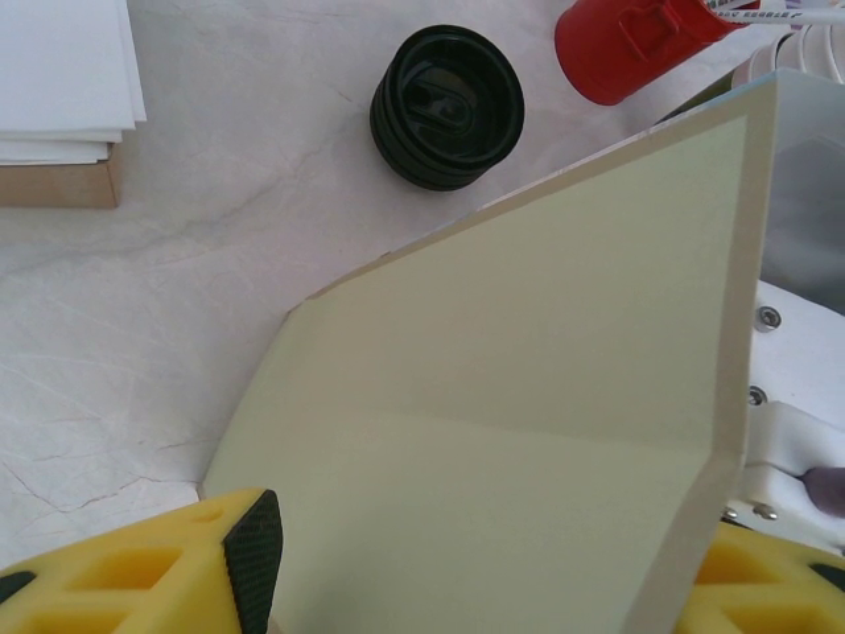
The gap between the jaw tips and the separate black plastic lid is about 0.29 m.
